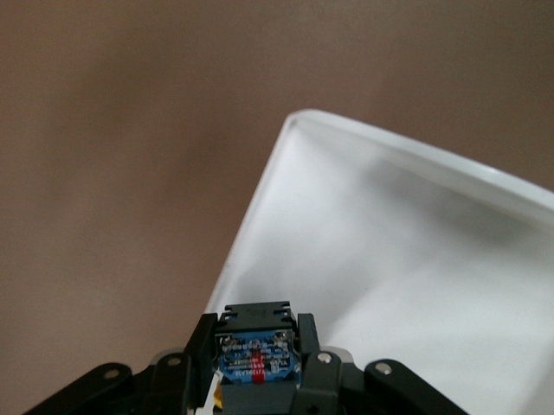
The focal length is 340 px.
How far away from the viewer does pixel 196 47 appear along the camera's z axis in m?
0.352

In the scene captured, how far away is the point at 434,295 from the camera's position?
0.286m

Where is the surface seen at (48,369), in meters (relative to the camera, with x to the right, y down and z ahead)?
(-0.287, 0.200, 0.413)

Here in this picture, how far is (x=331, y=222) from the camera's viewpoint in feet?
0.928

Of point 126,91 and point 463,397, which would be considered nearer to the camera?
point 463,397

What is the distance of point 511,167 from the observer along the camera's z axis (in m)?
0.373

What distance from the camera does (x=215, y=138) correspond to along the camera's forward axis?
0.367 meters

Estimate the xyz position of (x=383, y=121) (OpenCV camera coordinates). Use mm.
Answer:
(113, -96, 365)

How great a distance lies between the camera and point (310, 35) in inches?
13.82

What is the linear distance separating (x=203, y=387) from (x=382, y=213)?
206mm

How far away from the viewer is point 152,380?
0.107m

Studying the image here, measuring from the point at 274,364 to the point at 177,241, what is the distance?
0.271 m

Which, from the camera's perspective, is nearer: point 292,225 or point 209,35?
point 292,225

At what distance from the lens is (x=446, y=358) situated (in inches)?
11.23

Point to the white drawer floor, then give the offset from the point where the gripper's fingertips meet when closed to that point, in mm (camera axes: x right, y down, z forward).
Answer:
[415, 259], offset (128, -16, 123)

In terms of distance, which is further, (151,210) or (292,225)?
(151,210)

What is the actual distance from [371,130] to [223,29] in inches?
7.52

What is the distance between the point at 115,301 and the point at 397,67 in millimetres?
417
